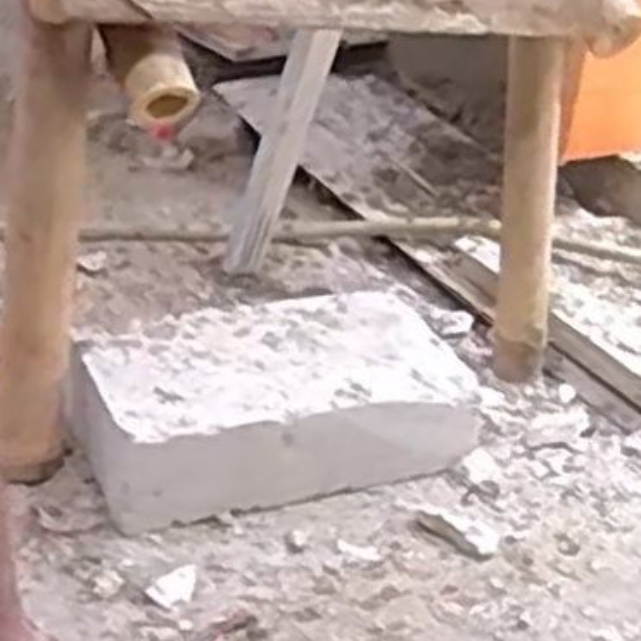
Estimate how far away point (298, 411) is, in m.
1.065
